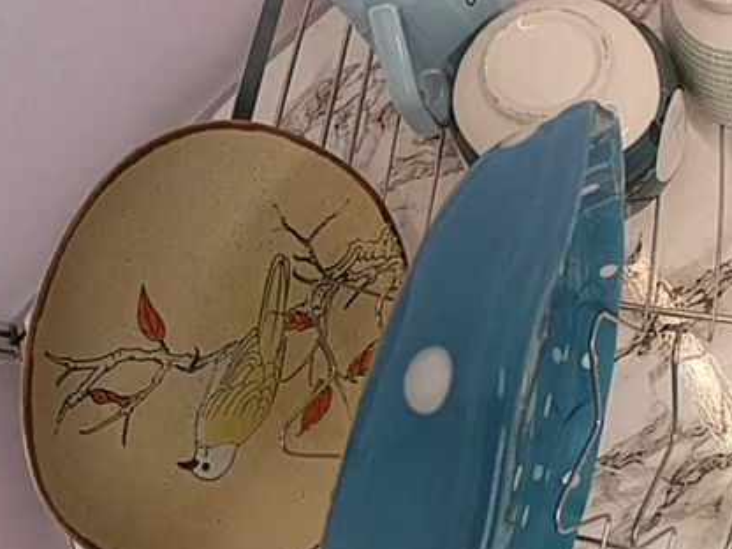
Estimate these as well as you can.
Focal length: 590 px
Quick check: how far is the surface at x=308, y=534 from the surface at x=651, y=527? 167 millimeters.
Quick check: how far is the surface at x=695, y=231 from the surface at x=215, y=233? 228 millimeters.
Quick check: how far is the surface at x=215, y=407 from the surface at x=208, y=370? 17 millimeters.
How far does the camera sit from the surface at x=695, y=231? 266 millimeters.
Please report the distance between the lens and the surface at x=208, y=370. 238 millimeters.
